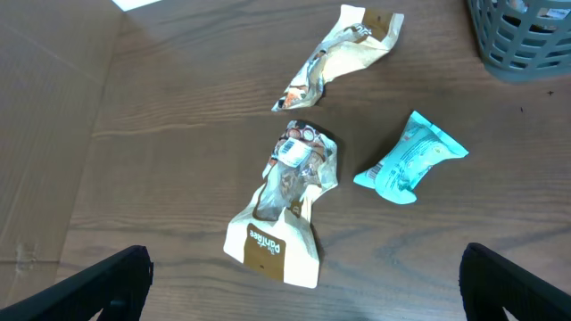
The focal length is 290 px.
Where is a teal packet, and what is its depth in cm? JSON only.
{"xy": [426, 146], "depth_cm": 34.9}
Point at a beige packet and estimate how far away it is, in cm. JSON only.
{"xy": [270, 241], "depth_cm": 37.7}
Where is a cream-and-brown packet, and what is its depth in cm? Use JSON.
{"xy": [359, 40], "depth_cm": 40.9}
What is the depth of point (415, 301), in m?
0.34
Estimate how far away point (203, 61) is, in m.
0.58
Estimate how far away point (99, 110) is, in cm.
64.6
